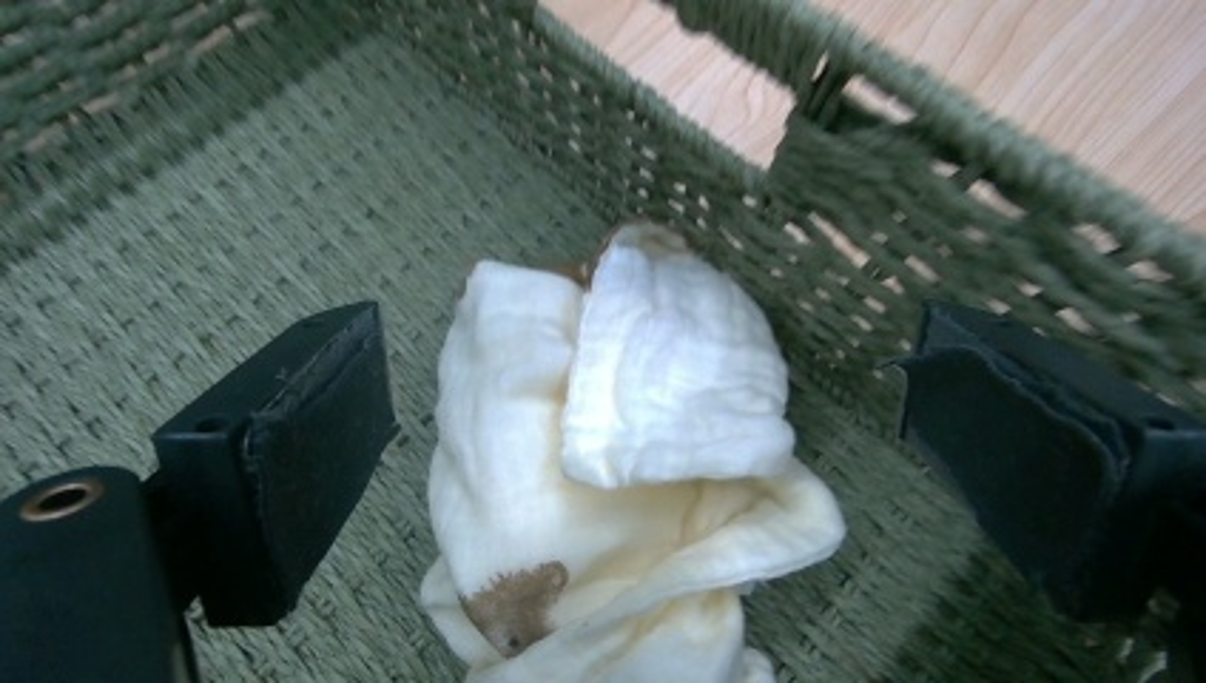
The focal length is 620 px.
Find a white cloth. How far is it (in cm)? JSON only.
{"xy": [587, 576], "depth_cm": 14.3}
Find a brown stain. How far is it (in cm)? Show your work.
Pixel: (507, 604)
Edges: (478, 630), (564, 587)
Size in the image = √((564 - 478)² + (630 - 587)²) = 96 px
Real size ≈ 2.2 cm
Depth = focal length · real size / size in the image = 620 · 2.2 / 96 = 14.2 cm
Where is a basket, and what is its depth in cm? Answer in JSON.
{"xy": [277, 157], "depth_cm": 23.8}
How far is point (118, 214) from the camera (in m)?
0.229
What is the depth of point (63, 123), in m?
0.239
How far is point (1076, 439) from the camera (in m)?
0.064
